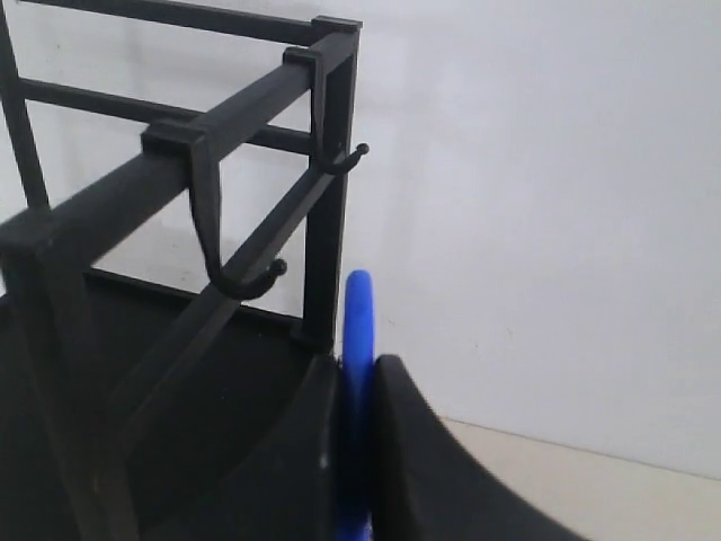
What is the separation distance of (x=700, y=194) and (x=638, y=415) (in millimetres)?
222

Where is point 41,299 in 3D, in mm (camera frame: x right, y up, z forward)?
(-60, -10, 105)

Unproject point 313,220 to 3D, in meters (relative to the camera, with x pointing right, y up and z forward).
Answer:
(-0.028, 0.017, 0.337)

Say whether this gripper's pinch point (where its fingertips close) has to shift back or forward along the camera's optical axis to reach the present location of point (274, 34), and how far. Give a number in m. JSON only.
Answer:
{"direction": "forward", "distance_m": 0.160}

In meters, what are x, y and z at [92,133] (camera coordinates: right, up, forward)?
(-0.235, 0.101, 0.494)

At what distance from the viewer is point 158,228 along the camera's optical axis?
0.53 meters

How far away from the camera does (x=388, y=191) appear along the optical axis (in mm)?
456

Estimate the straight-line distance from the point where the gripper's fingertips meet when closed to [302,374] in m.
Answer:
0.25

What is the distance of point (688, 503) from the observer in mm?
508

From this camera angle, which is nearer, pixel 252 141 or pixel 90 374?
pixel 90 374

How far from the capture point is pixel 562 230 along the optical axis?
438 millimetres

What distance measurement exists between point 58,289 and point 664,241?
429 millimetres

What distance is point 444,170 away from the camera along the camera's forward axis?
17.14 inches

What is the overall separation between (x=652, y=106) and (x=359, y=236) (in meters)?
0.24

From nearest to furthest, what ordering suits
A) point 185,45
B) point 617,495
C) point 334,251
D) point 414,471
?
point 414,471 → point 334,251 → point 185,45 → point 617,495

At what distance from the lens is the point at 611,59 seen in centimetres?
36.9

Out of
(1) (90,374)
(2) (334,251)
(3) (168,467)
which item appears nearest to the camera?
(1) (90,374)

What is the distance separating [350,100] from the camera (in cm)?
28.3

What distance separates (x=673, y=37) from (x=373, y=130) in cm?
20.7

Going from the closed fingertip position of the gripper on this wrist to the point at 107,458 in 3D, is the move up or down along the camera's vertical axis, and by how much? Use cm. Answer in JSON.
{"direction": "down", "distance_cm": 1.9}

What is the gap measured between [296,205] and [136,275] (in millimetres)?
384

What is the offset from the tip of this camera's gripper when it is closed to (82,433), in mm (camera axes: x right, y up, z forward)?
(-62, -10, 7)

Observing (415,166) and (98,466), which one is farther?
(415,166)

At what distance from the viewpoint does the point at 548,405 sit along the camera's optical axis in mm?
533

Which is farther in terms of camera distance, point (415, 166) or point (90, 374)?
point (415, 166)

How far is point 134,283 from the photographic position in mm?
434

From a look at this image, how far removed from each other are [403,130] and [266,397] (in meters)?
0.22
